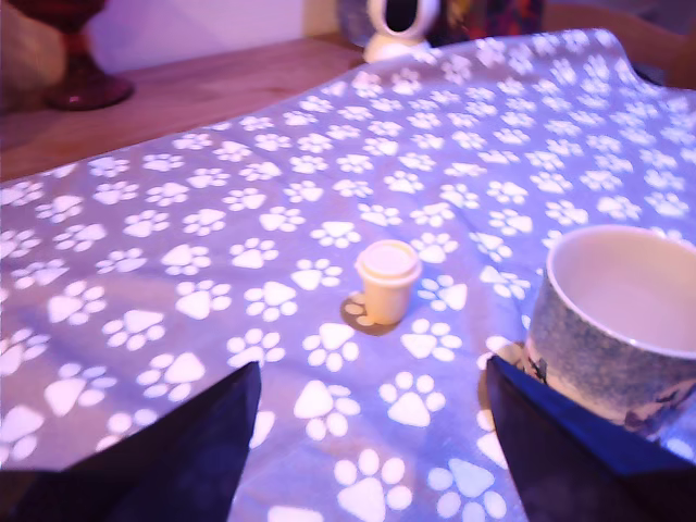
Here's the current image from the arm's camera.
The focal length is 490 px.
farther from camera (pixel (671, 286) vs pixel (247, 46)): pixel (247, 46)
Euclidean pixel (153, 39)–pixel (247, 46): 0.124 meters
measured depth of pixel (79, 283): 0.313 meters
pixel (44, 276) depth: 0.317 meters
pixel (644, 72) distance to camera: 0.710 meters
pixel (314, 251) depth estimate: 0.343 meters
